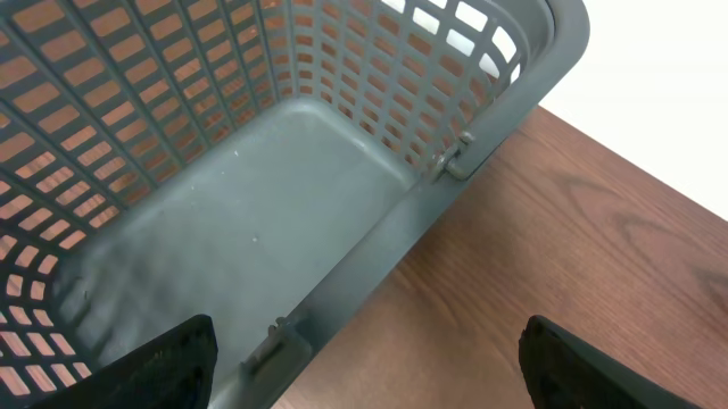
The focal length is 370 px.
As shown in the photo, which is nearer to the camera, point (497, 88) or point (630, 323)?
point (497, 88)

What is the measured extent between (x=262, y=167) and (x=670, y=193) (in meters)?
0.550

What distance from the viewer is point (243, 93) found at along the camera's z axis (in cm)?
41.3

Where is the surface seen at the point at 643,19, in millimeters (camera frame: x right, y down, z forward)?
(310, -208, 410)

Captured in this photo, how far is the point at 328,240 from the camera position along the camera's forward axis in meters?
0.410

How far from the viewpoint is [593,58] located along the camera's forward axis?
0.470 metres

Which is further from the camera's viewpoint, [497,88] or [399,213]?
[497,88]

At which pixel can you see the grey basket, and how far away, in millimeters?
(340, 148), 461 millimeters

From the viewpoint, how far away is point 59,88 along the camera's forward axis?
0.262m

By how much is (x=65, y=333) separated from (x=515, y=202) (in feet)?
1.655

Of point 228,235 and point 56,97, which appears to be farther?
point 228,235

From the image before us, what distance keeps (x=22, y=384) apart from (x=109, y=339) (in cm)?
8.4

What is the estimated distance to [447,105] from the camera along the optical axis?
13.48 inches

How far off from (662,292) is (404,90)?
1.295 feet

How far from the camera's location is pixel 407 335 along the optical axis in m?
0.396

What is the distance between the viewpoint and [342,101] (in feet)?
1.461

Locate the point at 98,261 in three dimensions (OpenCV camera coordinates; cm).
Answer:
(-27.3, 5.7, 37.1)

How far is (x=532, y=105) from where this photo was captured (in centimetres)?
18.0
